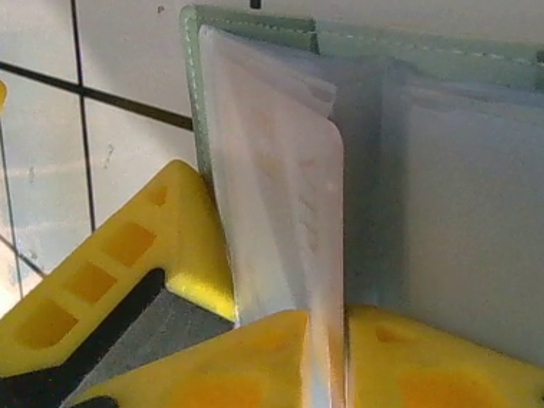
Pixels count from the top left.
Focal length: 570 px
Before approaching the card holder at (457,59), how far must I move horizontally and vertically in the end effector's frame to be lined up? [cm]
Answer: 2.2 right; 4.0 up
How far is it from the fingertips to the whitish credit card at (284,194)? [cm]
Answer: 2.6
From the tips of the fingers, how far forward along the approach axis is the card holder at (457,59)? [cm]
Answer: 2.4
